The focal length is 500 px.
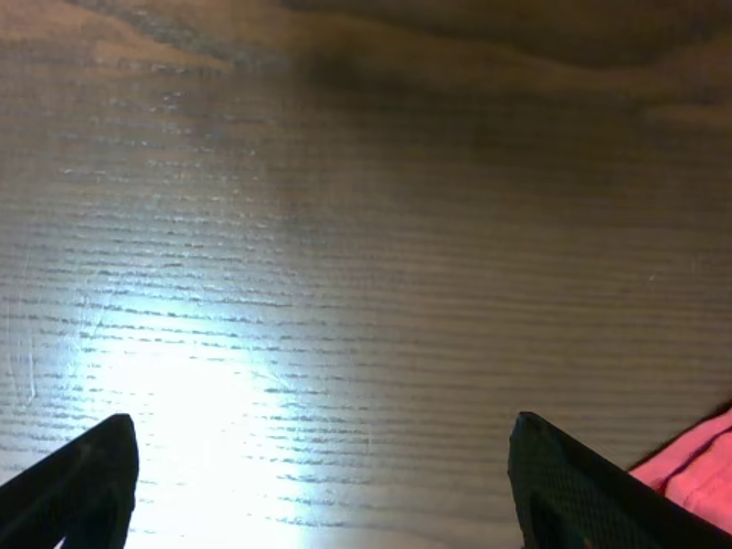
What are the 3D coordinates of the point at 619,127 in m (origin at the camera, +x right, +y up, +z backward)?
(0.086, 0.050, -0.176)

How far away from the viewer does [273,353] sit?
175 mm

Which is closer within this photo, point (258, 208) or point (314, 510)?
point (258, 208)

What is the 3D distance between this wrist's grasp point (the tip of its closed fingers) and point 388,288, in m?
0.088

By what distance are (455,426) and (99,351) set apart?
0.438 feet

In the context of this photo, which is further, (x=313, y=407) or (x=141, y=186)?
(x=313, y=407)

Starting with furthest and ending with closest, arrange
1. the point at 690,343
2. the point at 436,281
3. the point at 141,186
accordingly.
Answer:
the point at 690,343
the point at 436,281
the point at 141,186

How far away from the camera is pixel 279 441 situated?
0.183 m

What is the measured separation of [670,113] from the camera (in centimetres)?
17.7

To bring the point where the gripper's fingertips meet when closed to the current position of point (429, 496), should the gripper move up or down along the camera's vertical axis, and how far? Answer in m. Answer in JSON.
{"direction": "down", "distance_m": 0.053}

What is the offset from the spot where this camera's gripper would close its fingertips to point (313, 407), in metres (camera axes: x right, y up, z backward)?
(-0.011, -0.015, -0.088)

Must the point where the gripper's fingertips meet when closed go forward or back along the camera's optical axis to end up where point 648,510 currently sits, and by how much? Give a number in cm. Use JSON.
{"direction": "back", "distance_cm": 3.1}

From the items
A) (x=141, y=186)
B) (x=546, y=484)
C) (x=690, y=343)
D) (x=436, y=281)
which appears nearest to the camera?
(x=546, y=484)

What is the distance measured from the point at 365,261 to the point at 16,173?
11.8cm

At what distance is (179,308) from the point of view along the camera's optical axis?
0.546 feet

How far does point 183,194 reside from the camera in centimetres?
15.8

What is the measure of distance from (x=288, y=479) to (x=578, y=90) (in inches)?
6.79

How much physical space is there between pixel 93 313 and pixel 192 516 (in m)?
0.087

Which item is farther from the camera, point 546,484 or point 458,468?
point 458,468

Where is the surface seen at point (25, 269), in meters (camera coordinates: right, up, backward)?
(-0.115, 0.002, -0.156)

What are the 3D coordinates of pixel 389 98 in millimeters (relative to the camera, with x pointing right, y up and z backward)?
(7, 57, -162)

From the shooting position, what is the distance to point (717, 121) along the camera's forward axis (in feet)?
0.592

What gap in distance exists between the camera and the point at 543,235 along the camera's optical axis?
0.181 metres

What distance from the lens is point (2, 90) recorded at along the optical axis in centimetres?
14.3

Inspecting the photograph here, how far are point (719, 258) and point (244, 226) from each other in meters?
0.173

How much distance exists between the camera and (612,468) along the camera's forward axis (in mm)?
73

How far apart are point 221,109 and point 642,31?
0.459 feet
